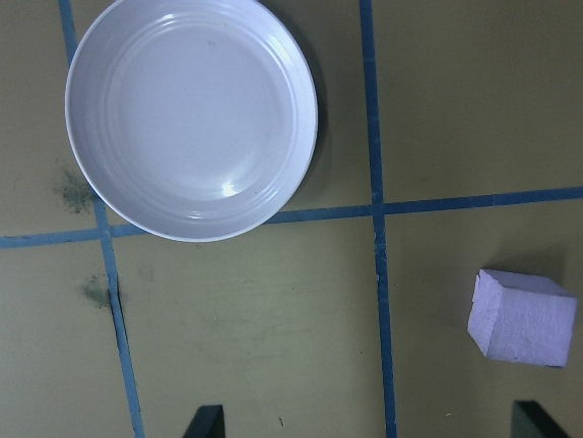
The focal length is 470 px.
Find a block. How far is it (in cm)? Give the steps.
Location: (522, 317)
Endpoints: (471, 310), (572, 326)
Size in the image = √((572 - 471)² + (326 - 310)²) = 102 px
Actual size ≈ 7.8 cm
Distance from the camera = focal length · actual size / size in the image = 470 · 7.8 / 102 = 35.9 cm
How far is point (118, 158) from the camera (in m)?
0.39
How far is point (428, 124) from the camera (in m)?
0.39
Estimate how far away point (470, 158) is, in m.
0.39
